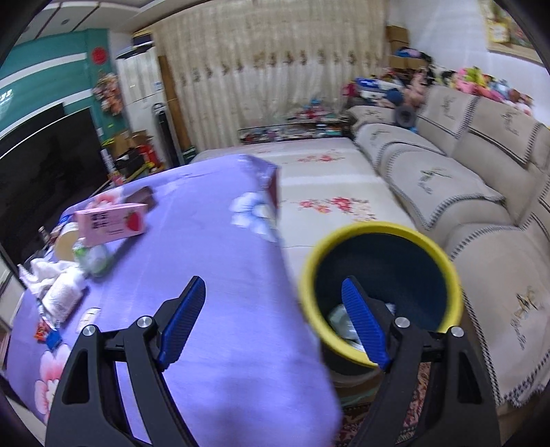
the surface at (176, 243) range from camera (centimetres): 28.3
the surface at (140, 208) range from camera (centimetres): 29.6
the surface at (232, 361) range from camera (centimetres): 15.3
